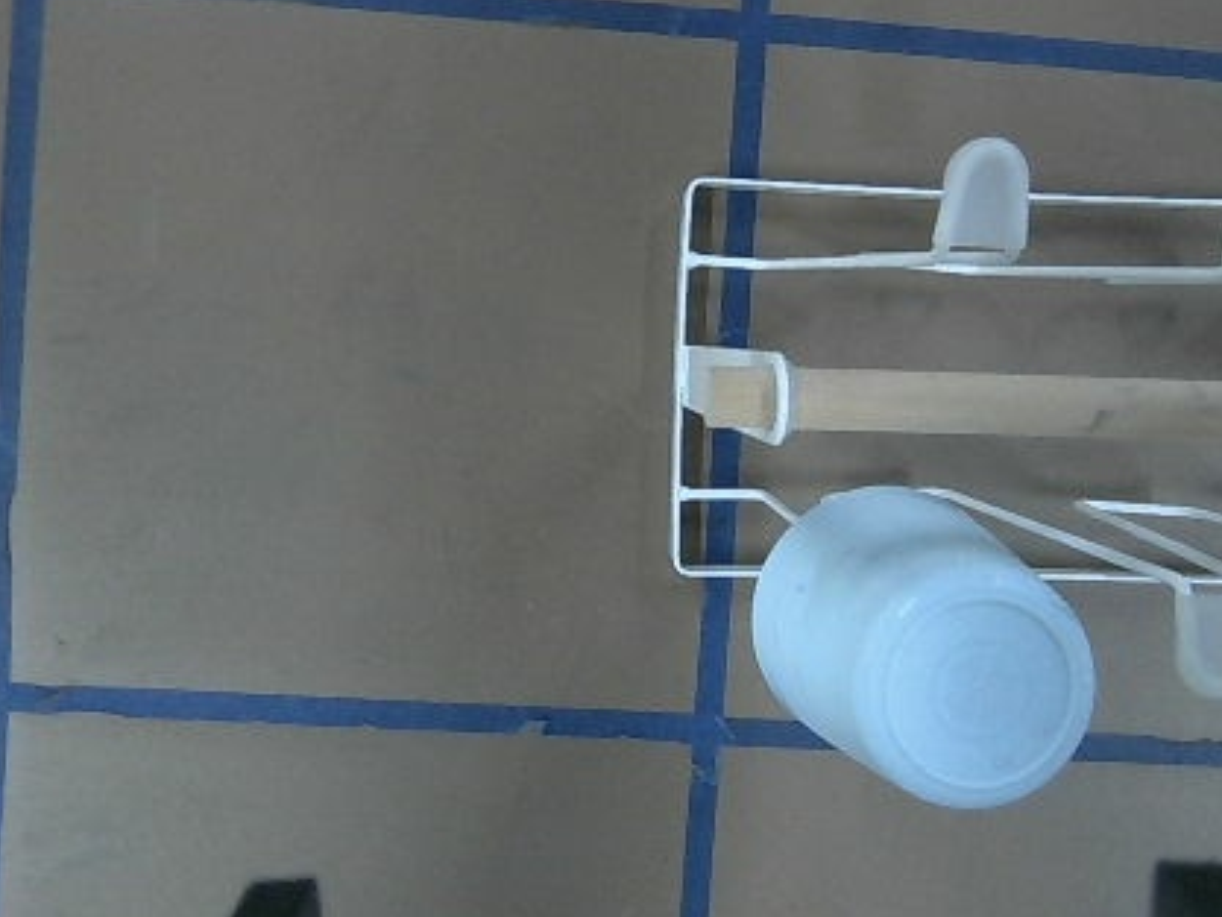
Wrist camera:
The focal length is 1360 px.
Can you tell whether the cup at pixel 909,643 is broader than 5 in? no
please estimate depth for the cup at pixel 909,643 30.7 cm or so.
